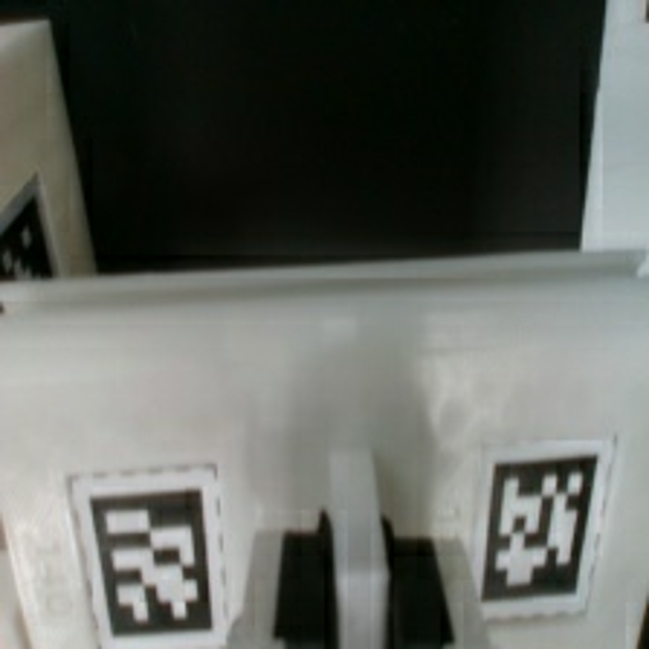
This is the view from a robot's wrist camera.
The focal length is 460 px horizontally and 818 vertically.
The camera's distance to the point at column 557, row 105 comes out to 13.1 centimetres.
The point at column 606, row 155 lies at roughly 13.5 centimetres from the camera.
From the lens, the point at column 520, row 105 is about 13.1 centimetres away.
